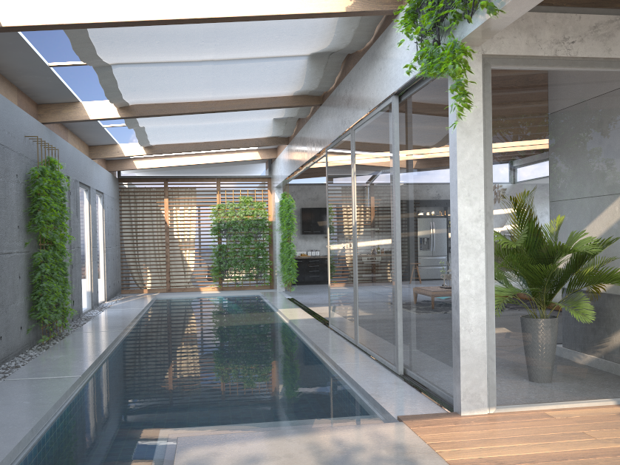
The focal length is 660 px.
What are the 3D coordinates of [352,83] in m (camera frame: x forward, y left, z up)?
(8.07, -0.53, 1.82)

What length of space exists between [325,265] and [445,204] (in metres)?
14.2

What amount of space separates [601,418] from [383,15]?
4.25m

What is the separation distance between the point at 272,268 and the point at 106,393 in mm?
12081

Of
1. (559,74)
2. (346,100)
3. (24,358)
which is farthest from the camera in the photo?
(346,100)

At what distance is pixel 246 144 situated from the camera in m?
14.3

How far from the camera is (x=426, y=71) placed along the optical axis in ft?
15.9

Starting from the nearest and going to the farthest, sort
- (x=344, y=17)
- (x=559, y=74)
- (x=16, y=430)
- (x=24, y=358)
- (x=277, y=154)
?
(x=16, y=430)
(x=559, y=74)
(x=344, y=17)
(x=24, y=358)
(x=277, y=154)

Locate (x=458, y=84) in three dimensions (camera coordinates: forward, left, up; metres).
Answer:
(4.37, -0.99, 0.98)

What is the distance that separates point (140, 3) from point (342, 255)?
437cm

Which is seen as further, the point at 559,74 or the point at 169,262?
the point at 169,262

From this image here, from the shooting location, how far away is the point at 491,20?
168 inches

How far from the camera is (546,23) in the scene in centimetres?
492

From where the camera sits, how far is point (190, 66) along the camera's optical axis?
8.21 m

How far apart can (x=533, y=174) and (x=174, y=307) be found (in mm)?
10554

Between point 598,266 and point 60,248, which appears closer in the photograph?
point 598,266

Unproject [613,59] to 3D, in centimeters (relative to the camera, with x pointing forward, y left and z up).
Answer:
(502, -232, 132)

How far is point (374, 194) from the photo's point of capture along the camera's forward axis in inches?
283

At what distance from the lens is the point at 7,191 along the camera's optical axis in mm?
7640

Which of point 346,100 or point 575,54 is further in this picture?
point 346,100

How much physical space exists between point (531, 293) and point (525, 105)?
1421 mm

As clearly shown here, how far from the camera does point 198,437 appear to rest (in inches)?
173

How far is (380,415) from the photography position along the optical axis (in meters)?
5.15
